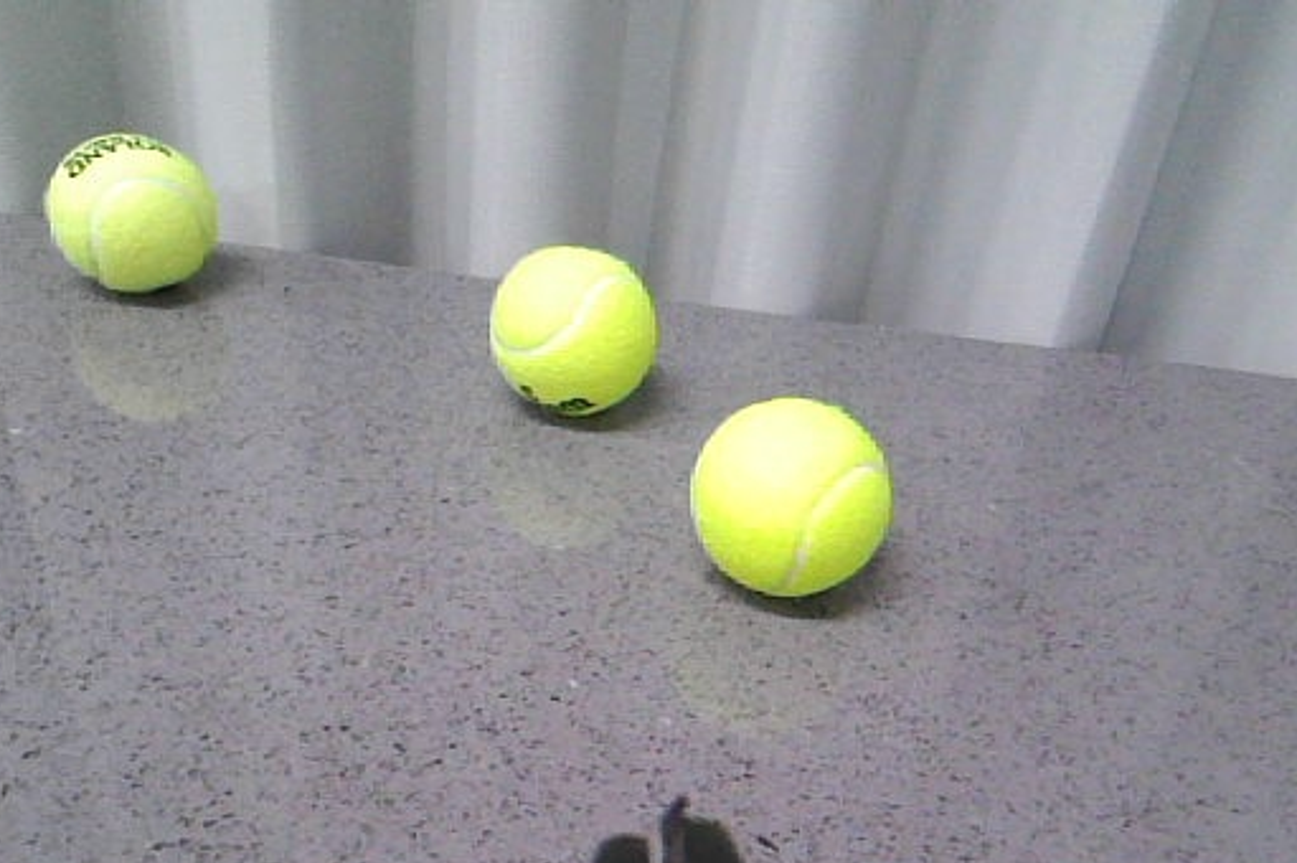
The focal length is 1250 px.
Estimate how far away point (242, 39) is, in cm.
56.7
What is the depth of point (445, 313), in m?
0.584
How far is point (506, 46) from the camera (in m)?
0.570
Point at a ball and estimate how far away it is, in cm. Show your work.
Position in the image: (128, 201)
Endpoints: (95, 277), (169, 147)
Size in the image = sqrt((169 - 95)^2 + (277 - 147)^2) = 150 px
True size: about 6.4 cm
Distance = focal length * true size / size in the image = 1250 * 6.4 / 150 = 53.3 cm
